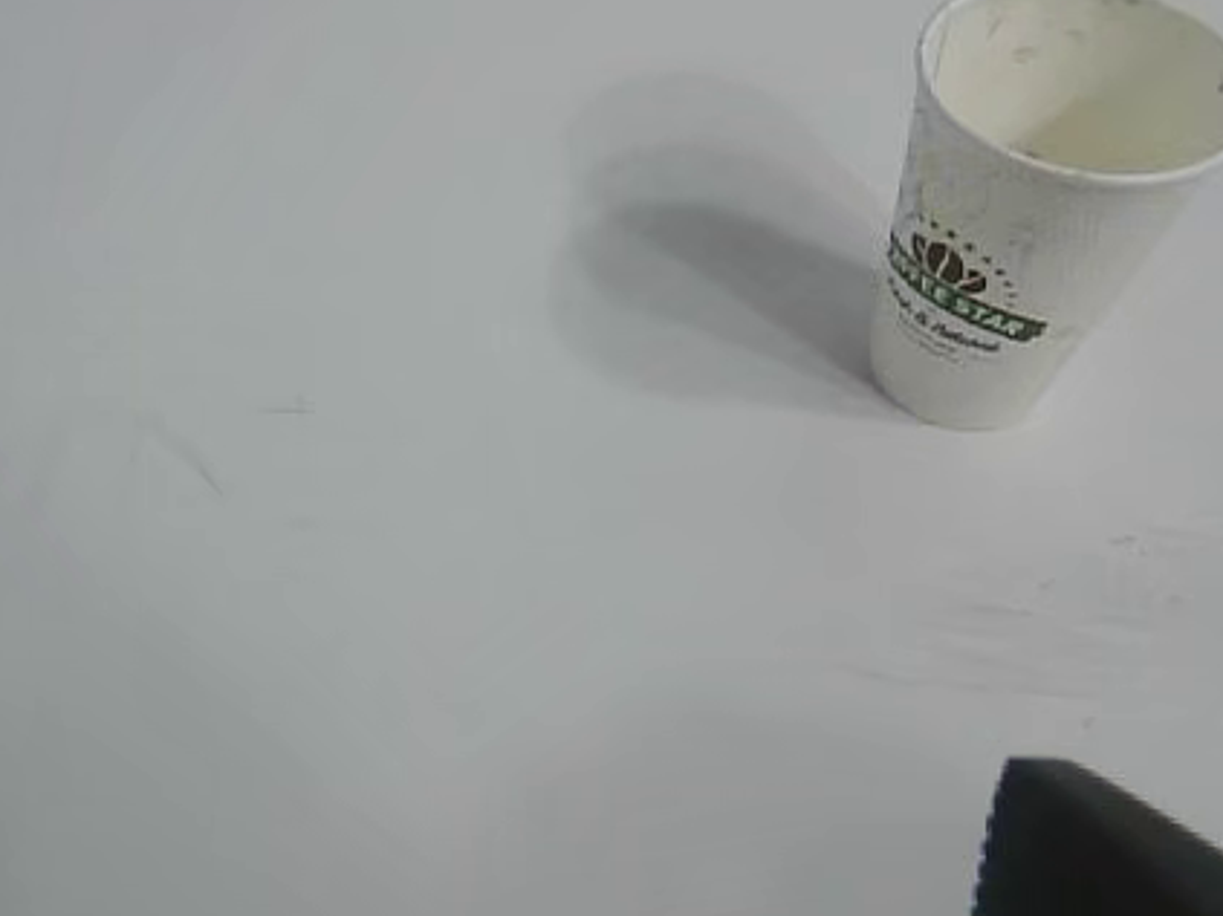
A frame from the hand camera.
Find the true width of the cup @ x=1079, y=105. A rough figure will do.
Around 8 centimetres
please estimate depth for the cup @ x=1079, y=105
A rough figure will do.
Around 45 centimetres
